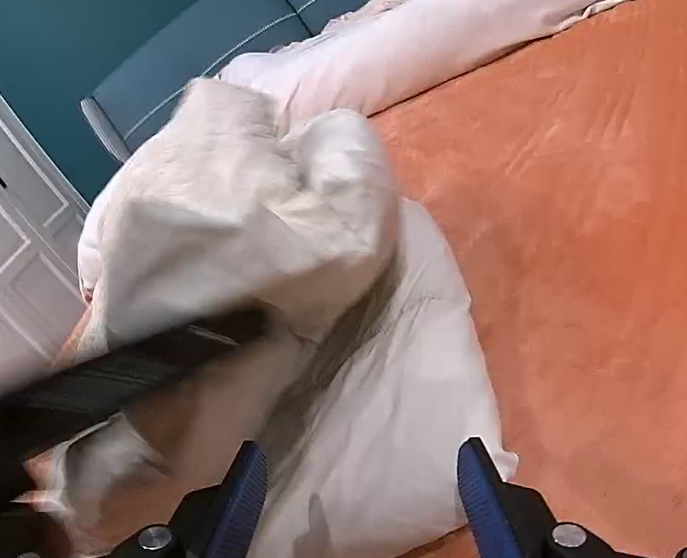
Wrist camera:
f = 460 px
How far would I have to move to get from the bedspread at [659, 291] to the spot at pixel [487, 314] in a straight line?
Approx. 4.5 inches.
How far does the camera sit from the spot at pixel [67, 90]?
Approx. 70.4 inches.
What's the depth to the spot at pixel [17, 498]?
Approx. 3.9 inches.
